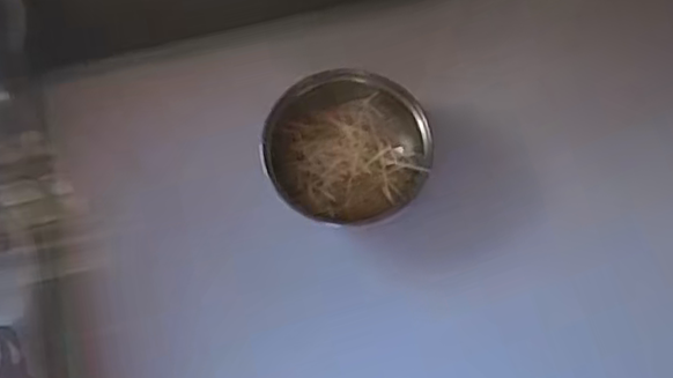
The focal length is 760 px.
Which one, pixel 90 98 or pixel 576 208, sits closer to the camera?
pixel 90 98

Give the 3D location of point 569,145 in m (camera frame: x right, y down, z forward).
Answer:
(0.299, -0.057, 0.960)

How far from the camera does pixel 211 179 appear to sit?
0.822 m

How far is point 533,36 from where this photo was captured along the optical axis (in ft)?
3.257

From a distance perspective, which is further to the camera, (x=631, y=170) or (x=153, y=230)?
(x=631, y=170)

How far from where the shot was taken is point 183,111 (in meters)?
0.832

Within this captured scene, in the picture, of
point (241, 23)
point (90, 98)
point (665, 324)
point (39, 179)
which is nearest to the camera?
point (39, 179)

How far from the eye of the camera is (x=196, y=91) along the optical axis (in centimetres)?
86.4

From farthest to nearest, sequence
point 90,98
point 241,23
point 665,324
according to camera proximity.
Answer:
point 241,23, point 665,324, point 90,98

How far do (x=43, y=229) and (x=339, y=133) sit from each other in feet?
0.928

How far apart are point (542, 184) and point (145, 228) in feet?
1.662

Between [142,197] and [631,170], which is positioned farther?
[631,170]

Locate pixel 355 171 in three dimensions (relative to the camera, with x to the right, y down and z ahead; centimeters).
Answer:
(1.8, -1.6, 69.9)

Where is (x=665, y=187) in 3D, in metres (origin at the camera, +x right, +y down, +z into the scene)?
(0.400, -0.002, 0.912)

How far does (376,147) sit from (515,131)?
1.144 feet

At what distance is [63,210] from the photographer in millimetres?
708

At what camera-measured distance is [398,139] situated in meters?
0.717

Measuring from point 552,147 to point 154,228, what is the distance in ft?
1.678

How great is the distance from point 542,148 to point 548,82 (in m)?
0.093

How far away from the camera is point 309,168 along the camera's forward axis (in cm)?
69.8

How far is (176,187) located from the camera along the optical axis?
0.796 m

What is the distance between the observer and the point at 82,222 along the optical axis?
71.8cm

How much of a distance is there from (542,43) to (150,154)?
53.5 centimetres
